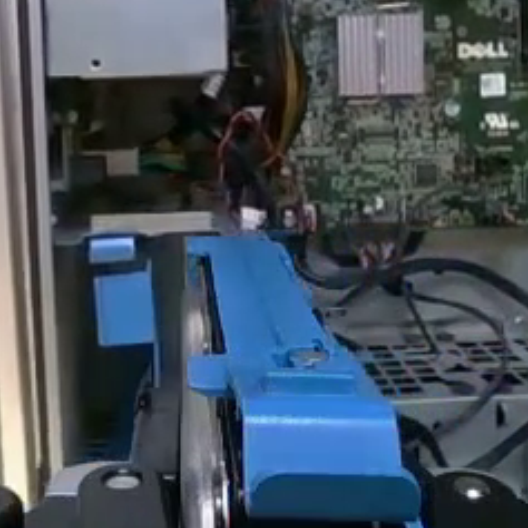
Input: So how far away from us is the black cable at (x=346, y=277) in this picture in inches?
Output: 18.6 inches
